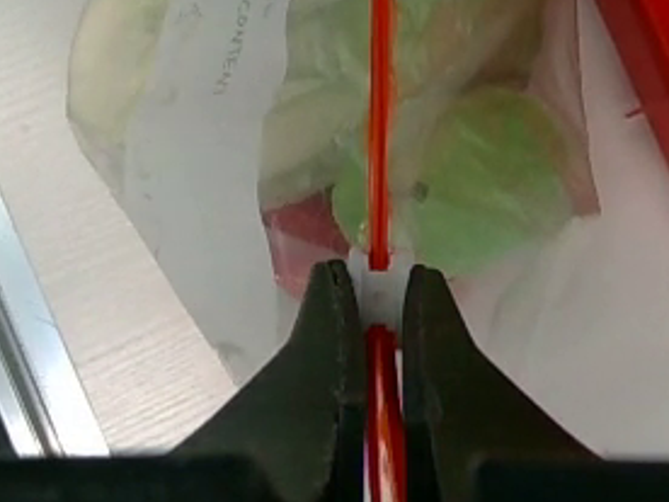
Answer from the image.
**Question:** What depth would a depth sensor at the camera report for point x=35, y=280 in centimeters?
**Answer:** I'd say 36.3 cm.

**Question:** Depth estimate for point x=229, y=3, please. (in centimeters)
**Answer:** 19.5 cm, roughly.

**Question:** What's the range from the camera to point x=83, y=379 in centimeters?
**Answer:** The depth is 36.2 cm.

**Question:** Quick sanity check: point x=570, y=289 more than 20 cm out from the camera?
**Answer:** yes

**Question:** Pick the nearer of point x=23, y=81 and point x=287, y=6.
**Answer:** That's point x=287, y=6.

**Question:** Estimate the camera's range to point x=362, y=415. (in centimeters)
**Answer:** 9.1 cm or so.

